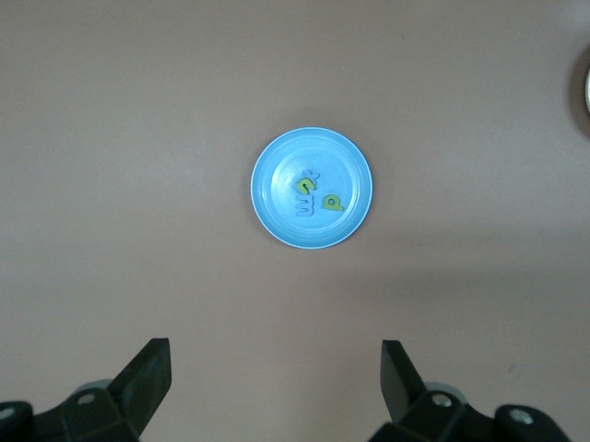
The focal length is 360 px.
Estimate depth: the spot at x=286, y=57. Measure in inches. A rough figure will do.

23 inches

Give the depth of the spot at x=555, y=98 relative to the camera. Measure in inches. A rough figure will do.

23 inches

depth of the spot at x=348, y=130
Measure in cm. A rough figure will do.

60 centimetres

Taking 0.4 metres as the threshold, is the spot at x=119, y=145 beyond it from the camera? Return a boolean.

true

